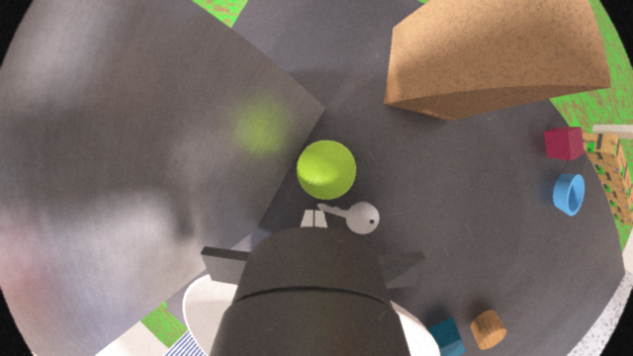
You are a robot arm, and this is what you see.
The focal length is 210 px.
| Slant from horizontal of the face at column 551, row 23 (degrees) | 68 |
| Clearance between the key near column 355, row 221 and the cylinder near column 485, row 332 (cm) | 18.2 |
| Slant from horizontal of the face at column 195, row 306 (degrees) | 64 |
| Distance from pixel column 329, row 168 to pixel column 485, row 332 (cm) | 23.9 |
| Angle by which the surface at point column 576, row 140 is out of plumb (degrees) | 90 |
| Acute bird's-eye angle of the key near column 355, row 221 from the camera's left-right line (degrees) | 4 |
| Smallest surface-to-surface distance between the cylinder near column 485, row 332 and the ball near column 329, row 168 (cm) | 22.0 |
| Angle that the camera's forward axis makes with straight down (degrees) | 16 |
